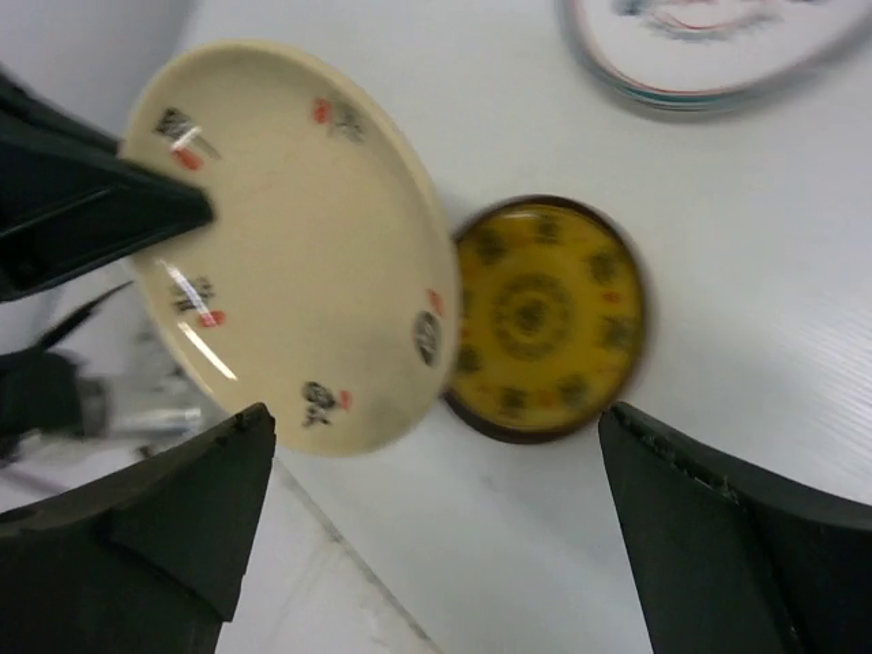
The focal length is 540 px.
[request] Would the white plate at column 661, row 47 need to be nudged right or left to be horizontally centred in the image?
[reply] Left
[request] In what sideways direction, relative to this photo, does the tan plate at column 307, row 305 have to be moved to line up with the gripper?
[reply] Right
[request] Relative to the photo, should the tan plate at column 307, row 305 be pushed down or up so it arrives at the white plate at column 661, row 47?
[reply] Up
